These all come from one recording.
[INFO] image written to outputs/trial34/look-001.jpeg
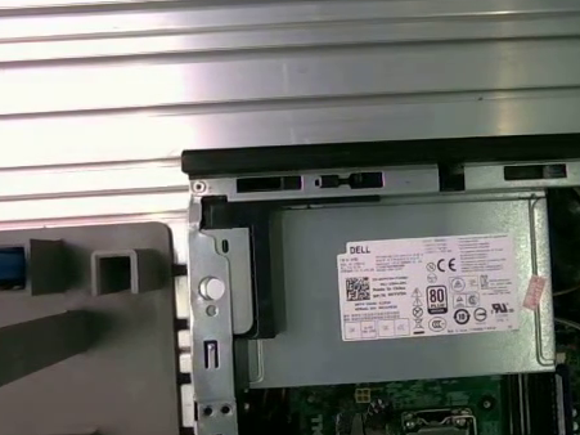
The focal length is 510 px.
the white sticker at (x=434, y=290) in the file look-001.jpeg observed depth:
0.215 metres
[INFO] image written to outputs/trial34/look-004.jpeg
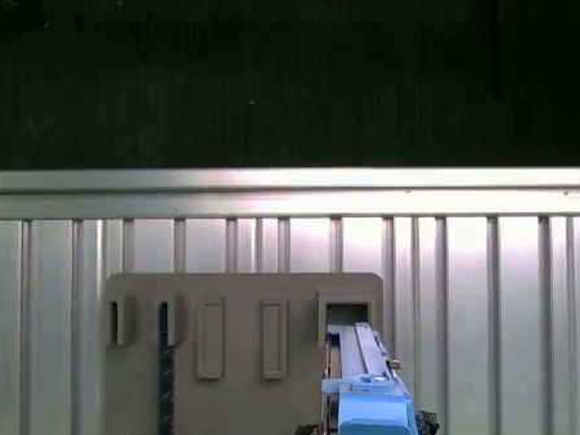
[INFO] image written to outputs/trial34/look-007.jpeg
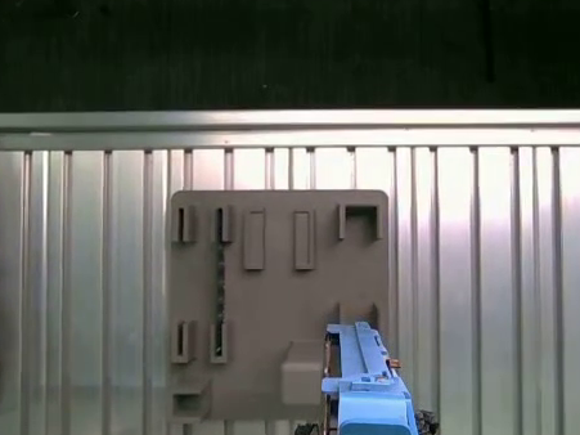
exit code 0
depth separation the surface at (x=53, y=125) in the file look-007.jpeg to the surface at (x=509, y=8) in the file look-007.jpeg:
0.775 metres
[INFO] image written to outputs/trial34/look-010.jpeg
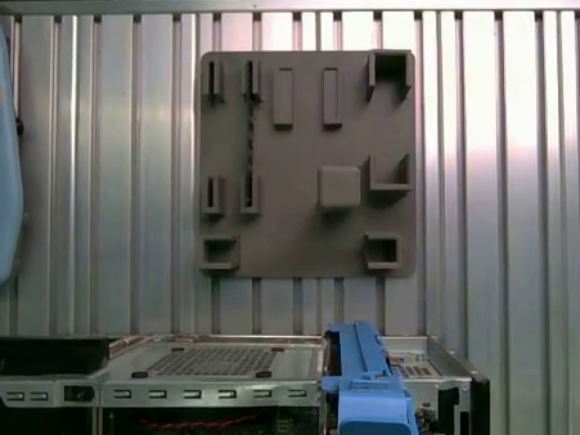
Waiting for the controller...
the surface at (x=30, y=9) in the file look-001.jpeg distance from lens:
0.402 metres
